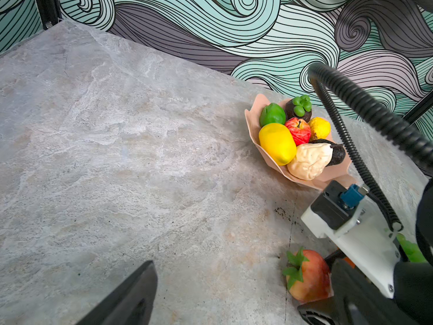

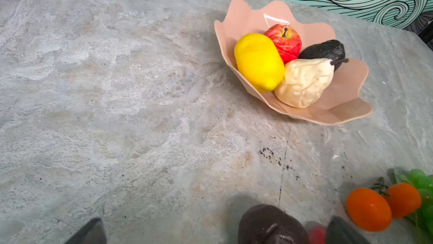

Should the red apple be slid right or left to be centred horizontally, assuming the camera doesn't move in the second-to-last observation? left
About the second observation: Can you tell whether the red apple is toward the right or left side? right
